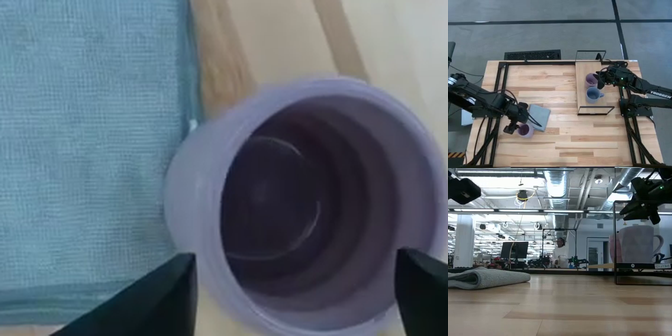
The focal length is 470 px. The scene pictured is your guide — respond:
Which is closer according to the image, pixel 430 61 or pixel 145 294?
pixel 145 294

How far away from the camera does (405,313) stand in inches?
3.82

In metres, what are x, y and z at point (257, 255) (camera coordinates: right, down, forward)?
(0.016, 0.042, 0.224)

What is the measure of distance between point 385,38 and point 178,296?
212 mm

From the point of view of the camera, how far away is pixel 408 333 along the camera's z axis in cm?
9.6

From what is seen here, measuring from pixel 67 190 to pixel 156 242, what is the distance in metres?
0.05

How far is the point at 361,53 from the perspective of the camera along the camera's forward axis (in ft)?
0.82

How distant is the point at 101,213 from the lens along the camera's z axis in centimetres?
21.5

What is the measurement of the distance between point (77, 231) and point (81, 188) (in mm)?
19

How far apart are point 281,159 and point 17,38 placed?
12.8 cm

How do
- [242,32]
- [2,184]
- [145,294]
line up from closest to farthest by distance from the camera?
[145,294] → [2,184] → [242,32]

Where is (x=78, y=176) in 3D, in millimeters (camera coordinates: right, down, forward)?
(-64, 4, 214)

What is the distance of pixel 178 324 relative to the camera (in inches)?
3.41

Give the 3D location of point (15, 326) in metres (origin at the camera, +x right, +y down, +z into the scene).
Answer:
(-0.097, 0.074, 0.220)

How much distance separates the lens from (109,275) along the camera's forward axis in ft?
0.70

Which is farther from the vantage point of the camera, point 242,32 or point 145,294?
point 242,32

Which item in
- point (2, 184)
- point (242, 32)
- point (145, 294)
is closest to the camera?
point (145, 294)

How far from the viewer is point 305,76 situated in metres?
0.24

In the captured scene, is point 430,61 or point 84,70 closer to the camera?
point 84,70

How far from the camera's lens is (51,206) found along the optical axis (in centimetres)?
21.1

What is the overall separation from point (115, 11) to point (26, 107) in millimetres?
57

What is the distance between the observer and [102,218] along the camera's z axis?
0.706 ft

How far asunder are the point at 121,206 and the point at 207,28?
98 mm
